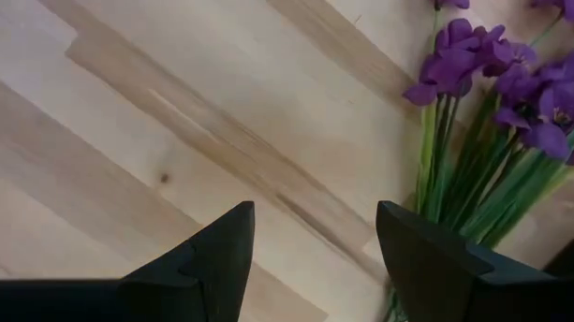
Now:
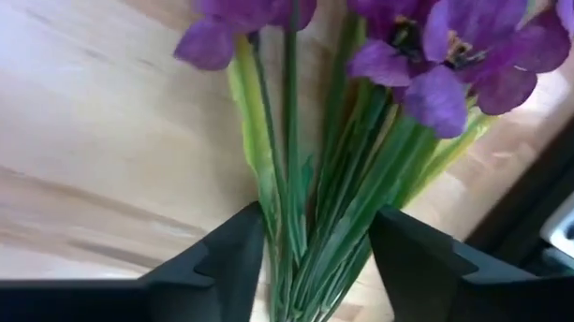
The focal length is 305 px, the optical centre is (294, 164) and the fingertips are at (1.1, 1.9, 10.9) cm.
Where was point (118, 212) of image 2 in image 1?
[308, 182]
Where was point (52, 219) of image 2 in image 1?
[276, 178]
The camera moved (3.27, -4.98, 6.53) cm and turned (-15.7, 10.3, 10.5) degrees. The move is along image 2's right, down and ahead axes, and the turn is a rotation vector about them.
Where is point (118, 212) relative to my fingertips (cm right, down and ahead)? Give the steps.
In image 1: (308, 182)
Lens distortion: small
With the camera's turn undone = (308, 182) rotated by (15.7, -10.3, -10.5) degrees = (248, 100)
Shift in x = 248 - 118 = 130 px
Pixels from centre = 248 - 294 = -46 px
Depth = (focal length * move right - pixels from centre * move ahead) / shift = (305 * 3.27 - (-46) * 6.53) / 130 = (997.35 - (-300.38)) / 130 = 1297.73 / 130 = 10.0 cm
Right of the camera = (x - centre x) * depth / focal length = (118 - 294) * 10.0 / 305 = -5.8 cm
Down from the camera = (y - centre y) * depth / focal length = (212 - 164) * 10.0 / 305 = 1.6 cm
Offset = (right, down, depth) - fingertips = (-5.8, 1.6, 10.0) - (1.1, 1.9, 10.9) = (-6.9, -0.3, -0.9) cm
If I closed now, would that point be between the fingertips? no
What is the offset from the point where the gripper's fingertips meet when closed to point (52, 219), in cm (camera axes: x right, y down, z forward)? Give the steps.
In image 1: (276, 178)
Lens distortion: small
With the camera's turn undone = (276, 178) rotated by (15.7, -10.3, -10.5) degrees = (214, 101)
Shift in x = 214 - 52 = 162 px
Pixels from centre = 214 - 294 = -80 px
Depth = (focal length * move right - pixels from centre * move ahead) / shift = (305 * 3.27 - (-80) * 6.53) / 162 = (997.35 - (-522.4)) / 162 = 1519.75 / 162 = 9.4 cm
Right of the camera = (x - centre x) * depth / focal length = (52 - 294) * 9.4 / 305 = -7.5 cm
Down from the camera = (y - centre y) * depth / focal length = (219 - 164) * 9.4 / 305 = 1.7 cm
Offset = (right, down, depth) - fingertips = (-7.5, 1.7, 9.4) - (1.1, 1.9, 10.9) = (-8.6, -0.2, -1.5) cm
If I closed now, would that point be between the fingertips? no
